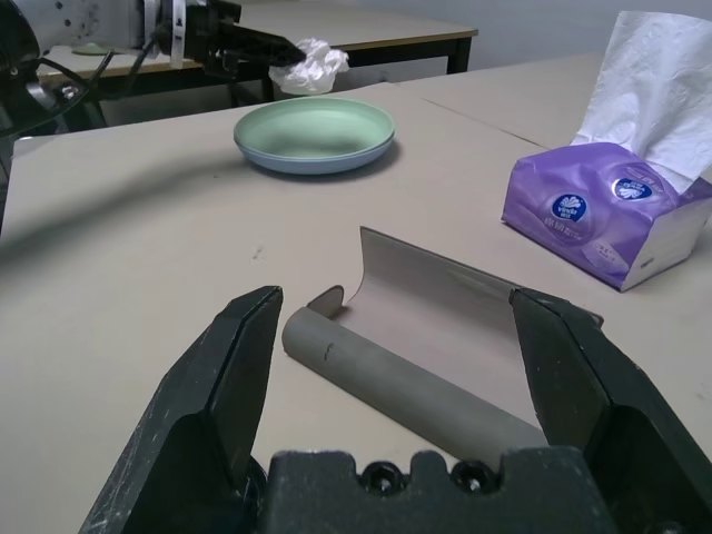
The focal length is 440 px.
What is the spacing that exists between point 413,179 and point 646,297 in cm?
24.5

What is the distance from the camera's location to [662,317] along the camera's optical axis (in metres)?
0.30

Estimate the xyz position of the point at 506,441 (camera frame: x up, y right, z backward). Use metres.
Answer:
(-0.079, 0.070, -0.198)

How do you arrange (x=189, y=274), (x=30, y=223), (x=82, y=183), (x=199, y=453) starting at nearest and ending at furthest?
(x=199, y=453), (x=189, y=274), (x=30, y=223), (x=82, y=183)

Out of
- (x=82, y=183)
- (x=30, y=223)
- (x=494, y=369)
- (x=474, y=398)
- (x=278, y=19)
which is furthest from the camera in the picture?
(x=278, y=19)

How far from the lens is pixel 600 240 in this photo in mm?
317

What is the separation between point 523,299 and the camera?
117 mm

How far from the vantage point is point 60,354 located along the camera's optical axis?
0.26m

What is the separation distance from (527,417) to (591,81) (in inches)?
32.94

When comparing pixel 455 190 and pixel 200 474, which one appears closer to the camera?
pixel 200 474

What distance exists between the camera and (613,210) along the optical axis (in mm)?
304

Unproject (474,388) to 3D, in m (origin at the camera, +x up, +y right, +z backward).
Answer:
(-0.068, 0.068, -0.245)

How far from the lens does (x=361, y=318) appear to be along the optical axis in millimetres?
289

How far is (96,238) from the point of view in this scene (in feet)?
1.21

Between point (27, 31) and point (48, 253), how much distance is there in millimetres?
168

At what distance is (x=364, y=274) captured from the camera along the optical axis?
1.032 feet

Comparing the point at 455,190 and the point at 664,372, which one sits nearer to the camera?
the point at 664,372

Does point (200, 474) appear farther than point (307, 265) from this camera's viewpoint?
No

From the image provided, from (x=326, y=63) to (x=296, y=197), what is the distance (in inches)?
5.55

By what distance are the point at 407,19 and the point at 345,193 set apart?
1.38 meters

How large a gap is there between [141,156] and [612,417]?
0.55 m

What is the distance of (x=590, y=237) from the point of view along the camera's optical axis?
0.32 metres

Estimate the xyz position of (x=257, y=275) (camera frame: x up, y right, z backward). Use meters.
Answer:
(-0.006, -0.072, -0.331)
